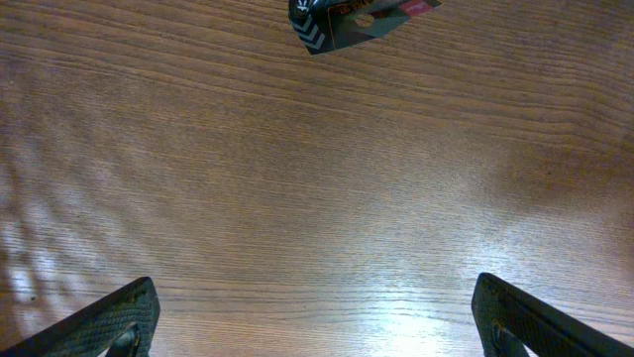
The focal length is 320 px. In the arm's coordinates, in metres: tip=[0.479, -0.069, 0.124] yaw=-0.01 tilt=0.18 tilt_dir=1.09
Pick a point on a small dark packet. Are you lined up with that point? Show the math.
Small dark packet: pixel (335, 24)
Where the gripper would land: (301, 171)
Offset right in the picture ≈ 0.018 m
Offset up in the picture ≈ 0.089 m
Picture right, in the arm's axes = (cos(yaw), sin(yaw)) = (cos(-0.01), sin(-0.01)) = (1.000, -0.010)
Picture up, in the arm's axes = (-sin(yaw), cos(yaw)) = (0.010, 1.000)
Move = offset right × picture right + offset up × picture up = 0.018 × (1.000, -0.010) + 0.089 × (0.010, 1.000) = (0.019, 0.089) m
Target = tip + move = (0.479, -0.069) + (0.019, 0.089) = (0.498, 0.020) m
Length of the move = √(0.019² + 0.089²) = 0.091 m
Lined up (within 0.02 m)? 0.091 ≥ 0.02, so no
